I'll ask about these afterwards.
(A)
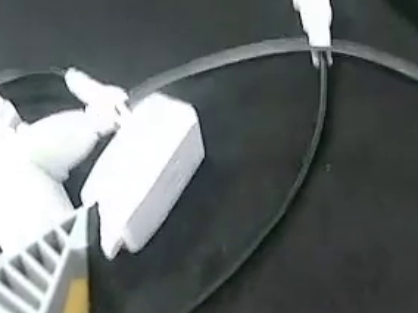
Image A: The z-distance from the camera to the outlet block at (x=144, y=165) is 9.0 in.
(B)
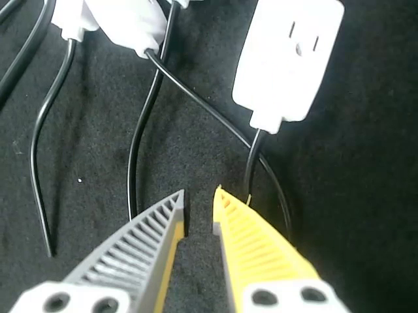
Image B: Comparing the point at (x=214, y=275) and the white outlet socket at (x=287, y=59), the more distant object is the point at (x=214, y=275).
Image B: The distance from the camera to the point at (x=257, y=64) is 4.7 in.
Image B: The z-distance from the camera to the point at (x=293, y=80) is 4.6 in.
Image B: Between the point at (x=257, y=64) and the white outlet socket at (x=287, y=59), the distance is 0.5 in.
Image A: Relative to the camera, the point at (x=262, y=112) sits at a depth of 10.8 in.
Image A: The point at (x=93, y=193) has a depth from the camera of 8.9 in.
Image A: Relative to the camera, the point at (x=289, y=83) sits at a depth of 11.1 in.
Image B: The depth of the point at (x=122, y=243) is 3.8 in.
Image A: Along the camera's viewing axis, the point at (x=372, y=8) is 11.9 in out.
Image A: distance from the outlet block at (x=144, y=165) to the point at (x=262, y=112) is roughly 2.6 in
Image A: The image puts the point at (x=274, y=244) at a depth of 9.6 in.
